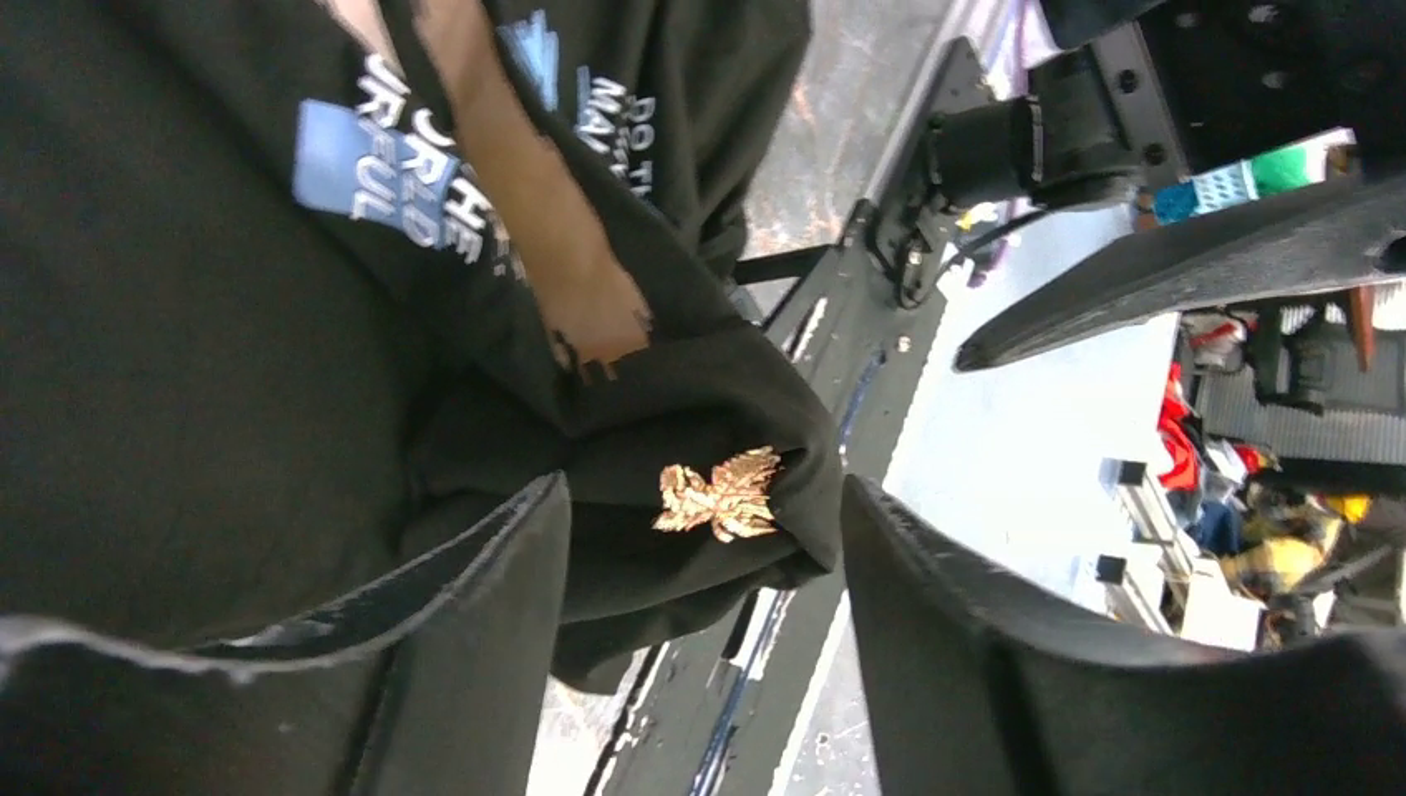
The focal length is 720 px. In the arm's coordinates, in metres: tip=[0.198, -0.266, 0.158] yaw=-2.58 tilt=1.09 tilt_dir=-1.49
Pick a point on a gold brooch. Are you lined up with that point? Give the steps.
Gold brooch: at (725, 501)
Going straight down, the gripper lands at: (465, 462)
Gap right in the image ≈ 0.049 m
Gap up in the image ≈ -0.011 m
Image right, in the arm's axes = (cos(yaw), sin(yaw)) = (cos(-2.58), sin(-2.58)) = (-0.846, -0.533)
Image up, in the arm's axes = (-sin(yaw), cos(yaw)) = (0.533, -0.846)
Move = gap right · image right + gap up · image up = 0.049 · (-0.846, -0.533) + (-0.011) · (0.533, -0.846) = (-0.047, -0.017) m
Target = tip + move = (0.198, -0.266) + (-0.047, -0.017) = (0.151, -0.283) m
Distance to move = √((-0.047)² + (-0.017)²) = 0.050 m
Lined up (within 0.02 m)? 0.050 ≥ 0.02, so no
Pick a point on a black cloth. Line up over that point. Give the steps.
Black cloth: at (281, 373)
Going straight down, the gripper lands at: (465, 462)
Gap right in the image ≈ -0.050 m
Gap up in the image ≈ 0.029 m
Image right, in the arm's axes = (cos(yaw), sin(yaw)) = (cos(-2.58), sin(-2.58)) = (-0.846, -0.533)
Image up, in the arm's axes = (-sin(yaw), cos(yaw)) = (0.533, -0.846)
Move = gap right · image right + gap up · image up = -0.050 · (-0.846, -0.533) + 0.029 · (0.533, -0.846) = (0.058, 0.002) m
Target = tip + move = (0.198, -0.266) + (0.058, 0.002) = (0.256, -0.264) m
Distance to move = √(0.058² + 0.002²) = 0.058 m
Already lined up (within 0.02 m)? 0.058 ≥ 0.02, so no
